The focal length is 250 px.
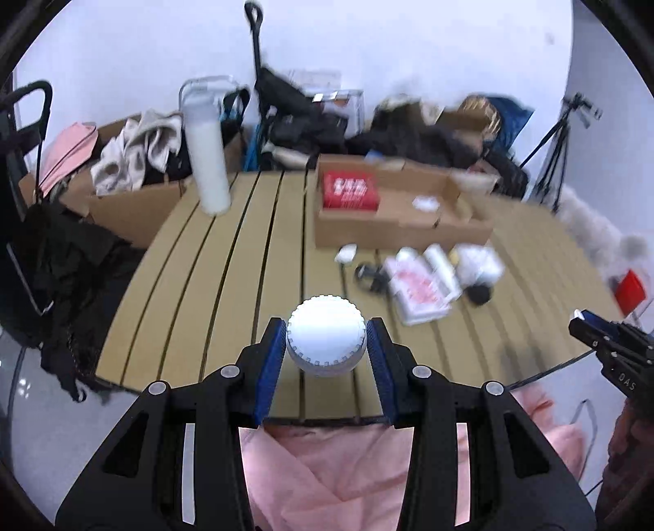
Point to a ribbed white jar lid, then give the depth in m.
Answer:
(326, 341), 0.109 m

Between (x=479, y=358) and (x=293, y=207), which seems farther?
(x=293, y=207)

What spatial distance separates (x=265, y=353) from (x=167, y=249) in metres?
0.391

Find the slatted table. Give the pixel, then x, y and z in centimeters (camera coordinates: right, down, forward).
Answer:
(229,286), at (-13.4, 3.7, 33.8)

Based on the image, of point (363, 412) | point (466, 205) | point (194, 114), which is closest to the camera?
point (363, 412)

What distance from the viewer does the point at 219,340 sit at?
0.912 ft

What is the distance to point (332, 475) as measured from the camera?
0.587 feet

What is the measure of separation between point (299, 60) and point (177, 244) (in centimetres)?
89.5

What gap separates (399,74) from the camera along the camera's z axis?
0.815m

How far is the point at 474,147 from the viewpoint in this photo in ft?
2.340

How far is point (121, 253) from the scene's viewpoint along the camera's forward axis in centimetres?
52.0

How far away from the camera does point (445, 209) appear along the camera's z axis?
51.4 cm

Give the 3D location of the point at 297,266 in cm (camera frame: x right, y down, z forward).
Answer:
(-4.0, 0.8, 37.3)

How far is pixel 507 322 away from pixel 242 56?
1200 millimetres

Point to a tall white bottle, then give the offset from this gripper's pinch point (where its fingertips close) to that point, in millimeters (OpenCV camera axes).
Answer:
(207,163), offset (-204, -203, 251)

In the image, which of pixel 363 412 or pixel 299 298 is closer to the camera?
pixel 363 412

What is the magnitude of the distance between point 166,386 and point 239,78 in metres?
1.130

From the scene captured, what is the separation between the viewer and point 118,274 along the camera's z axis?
0.516 meters

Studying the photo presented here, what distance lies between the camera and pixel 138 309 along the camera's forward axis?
0.292m

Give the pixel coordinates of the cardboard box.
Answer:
[401, 217]

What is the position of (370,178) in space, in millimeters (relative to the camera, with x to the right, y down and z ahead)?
(97, -174, 508)

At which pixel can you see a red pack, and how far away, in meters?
[350, 191], 0.464 meters
